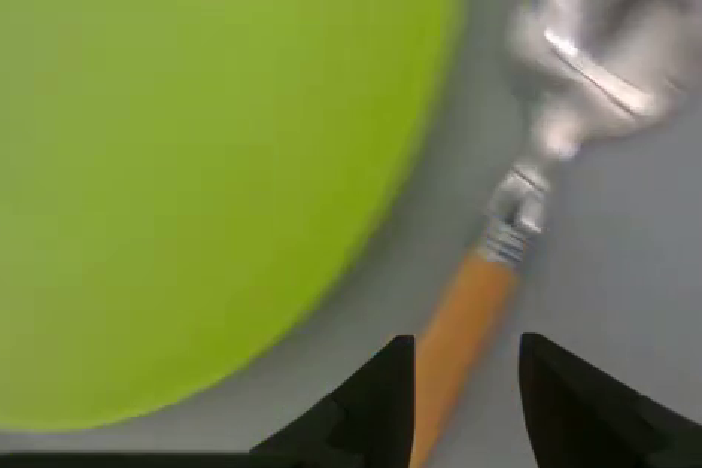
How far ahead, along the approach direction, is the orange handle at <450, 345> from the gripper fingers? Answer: 15 millimeters
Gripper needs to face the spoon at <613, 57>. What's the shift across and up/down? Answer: Right by 36 millimeters; up by 63 millimeters
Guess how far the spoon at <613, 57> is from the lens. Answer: 113 millimeters
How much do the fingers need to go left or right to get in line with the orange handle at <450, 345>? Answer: Left by 2 millimeters
